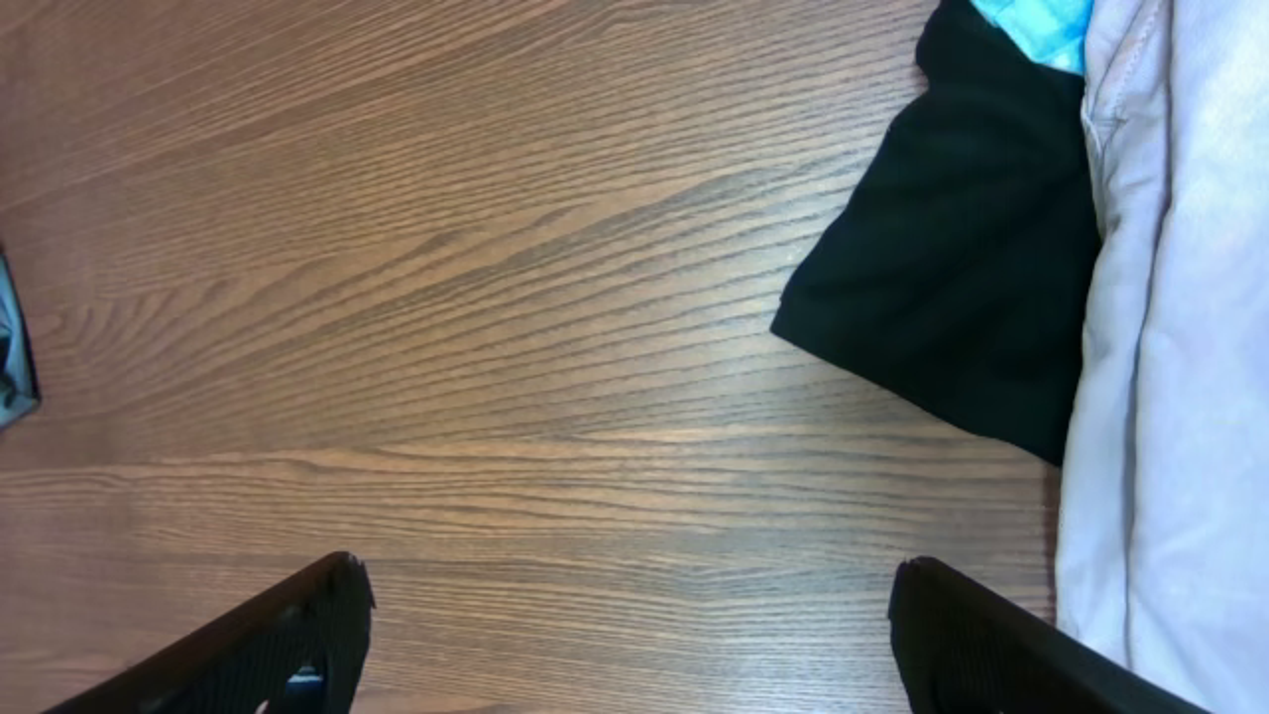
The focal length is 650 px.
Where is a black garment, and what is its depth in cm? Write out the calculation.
Position in the image: (936, 290)
Edge pixels: (910, 400), (1073, 75)
Apparent size = √((1073 − 910)² + (400 − 75)²) = 364 px
Actual size ≈ 13.6 cm
Distance = focal length × actual size ÷ apparent size = 650 × 13.6 ÷ 364 = 24.3 cm
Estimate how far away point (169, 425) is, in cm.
46.5
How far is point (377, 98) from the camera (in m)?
0.365
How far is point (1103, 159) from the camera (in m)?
0.224
